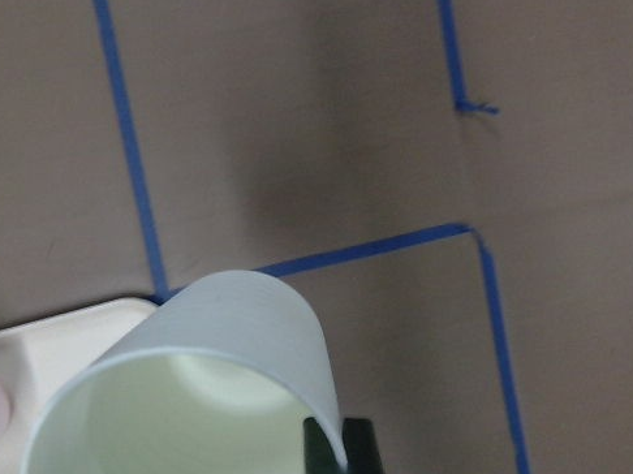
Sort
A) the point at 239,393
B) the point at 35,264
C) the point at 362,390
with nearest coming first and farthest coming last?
the point at 239,393
the point at 35,264
the point at 362,390

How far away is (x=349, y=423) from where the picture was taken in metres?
0.154

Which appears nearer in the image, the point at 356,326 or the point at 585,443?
the point at 356,326

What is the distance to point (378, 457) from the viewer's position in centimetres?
13.5

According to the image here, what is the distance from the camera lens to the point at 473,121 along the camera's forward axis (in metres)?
0.466

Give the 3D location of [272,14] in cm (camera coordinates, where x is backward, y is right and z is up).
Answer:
(-44.2, -3.2, 16.3)

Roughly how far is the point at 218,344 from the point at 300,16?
13.91 inches

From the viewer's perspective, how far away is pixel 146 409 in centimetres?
20.1

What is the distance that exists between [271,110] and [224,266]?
0.395 feet

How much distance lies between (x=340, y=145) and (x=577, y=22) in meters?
0.210

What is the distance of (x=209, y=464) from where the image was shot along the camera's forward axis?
0.199m

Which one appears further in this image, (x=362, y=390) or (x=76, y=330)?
(x=362, y=390)

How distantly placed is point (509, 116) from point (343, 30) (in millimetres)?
144

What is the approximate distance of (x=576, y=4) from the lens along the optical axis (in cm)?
47.4

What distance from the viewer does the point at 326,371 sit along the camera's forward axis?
183 millimetres

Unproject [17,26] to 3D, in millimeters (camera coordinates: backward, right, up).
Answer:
(-418, -210, 148)

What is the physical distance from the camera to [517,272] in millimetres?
475

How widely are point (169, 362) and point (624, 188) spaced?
0.408 meters

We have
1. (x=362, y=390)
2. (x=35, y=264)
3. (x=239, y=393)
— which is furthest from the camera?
(x=362, y=390)

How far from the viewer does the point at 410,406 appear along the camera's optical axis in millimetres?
467

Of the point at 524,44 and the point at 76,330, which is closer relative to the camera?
the point at 76,330

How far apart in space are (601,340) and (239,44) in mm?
363

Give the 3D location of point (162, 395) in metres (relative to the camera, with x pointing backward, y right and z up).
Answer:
(-0.210, -0.054, -0.055)
